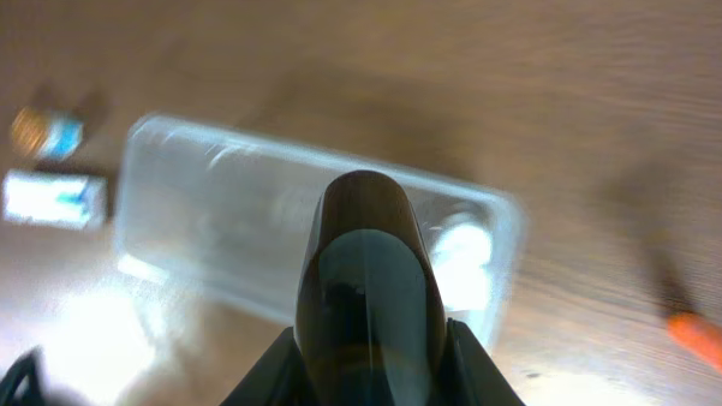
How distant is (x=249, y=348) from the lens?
1.385 ft

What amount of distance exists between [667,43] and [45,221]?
0.688 metres

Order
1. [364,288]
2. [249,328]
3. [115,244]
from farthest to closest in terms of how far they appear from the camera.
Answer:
[115,244] → [249,328] → [364,288]

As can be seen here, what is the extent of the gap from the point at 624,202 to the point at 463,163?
0.455 ft

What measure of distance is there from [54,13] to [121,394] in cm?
46.9

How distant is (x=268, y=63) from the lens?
40.3 cm

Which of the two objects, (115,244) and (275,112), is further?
(115,244)

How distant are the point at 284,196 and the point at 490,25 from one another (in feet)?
0.838

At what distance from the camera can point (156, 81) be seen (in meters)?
0.434

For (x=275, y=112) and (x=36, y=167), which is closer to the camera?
(x=275, y=112)

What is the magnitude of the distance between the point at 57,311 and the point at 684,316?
673 mm

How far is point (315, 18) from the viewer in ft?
1.280

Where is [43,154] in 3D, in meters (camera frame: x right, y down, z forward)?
(-0.394, -0.061, 0.474)

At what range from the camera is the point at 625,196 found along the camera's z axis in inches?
13.19

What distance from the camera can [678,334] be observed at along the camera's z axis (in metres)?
0.322

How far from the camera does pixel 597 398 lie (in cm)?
34.6

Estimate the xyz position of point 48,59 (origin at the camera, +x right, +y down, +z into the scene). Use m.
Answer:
(-0.382, -0.175, 0.466)

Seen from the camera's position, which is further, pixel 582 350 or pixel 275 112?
pixel 275 112

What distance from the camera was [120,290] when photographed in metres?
0.457

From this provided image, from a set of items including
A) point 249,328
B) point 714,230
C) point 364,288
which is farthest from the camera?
point 249,328

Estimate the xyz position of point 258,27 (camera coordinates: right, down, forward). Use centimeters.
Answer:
(-10.6, -18.3, 40.4)

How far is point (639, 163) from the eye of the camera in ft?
1.088

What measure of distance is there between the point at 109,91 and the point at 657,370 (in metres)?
0.624
